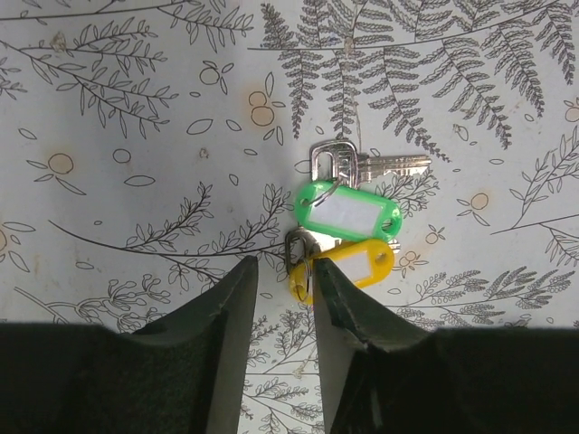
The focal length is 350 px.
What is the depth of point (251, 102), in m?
0.136
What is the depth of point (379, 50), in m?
0.137
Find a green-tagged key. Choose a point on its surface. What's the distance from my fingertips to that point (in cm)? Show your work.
Where the fingertips would meet: at (282, 265), depth ≈ 14.9 cm
Green-tagged key: at (335, 210), depth ≈ 14.8 cm
Forward = object depth - fingertip depth = 14.8 - 14.9 = -0.1 cm
Right of the fingertips ≈ 2.2 cm
Down from the fingertips ≈ -2.3 cm
Total distance = √(forward² + right² + down²) = √((-0.1)² + 2.2² + (-2.3)²) = 3.2 cm
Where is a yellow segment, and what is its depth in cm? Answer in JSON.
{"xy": [381, 255], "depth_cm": 15.5}
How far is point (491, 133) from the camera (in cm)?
15.3
